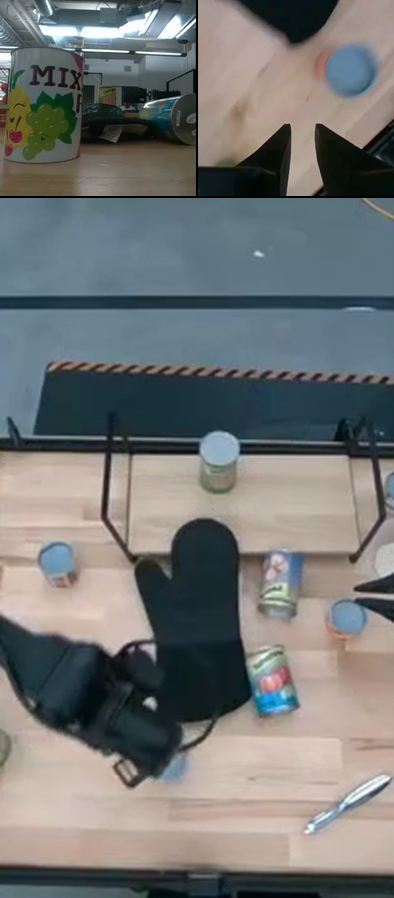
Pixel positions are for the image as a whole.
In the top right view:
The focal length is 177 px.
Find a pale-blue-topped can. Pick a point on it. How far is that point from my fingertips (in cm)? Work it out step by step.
Where the fingertips would meet: pixel (302, 130), depth ≈ 11.0 cm
Pale-blue-topped can: pixel (350, 69), depth ≈ 21.2 cm
Forward = object depth − fingertip depth = 21.2 − 11.0 = 10.2 cm
Right of the fingertips ≈ 6.8 cm
Down from the fingertips ≈ -5.5 cm
Total distance = √(forward² + right² + down²) = √(10.2² + 6.8² + (-5.5)²) = 13.4 cm
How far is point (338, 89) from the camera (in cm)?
21.9
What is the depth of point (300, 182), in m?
0.351
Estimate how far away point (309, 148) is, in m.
0.330
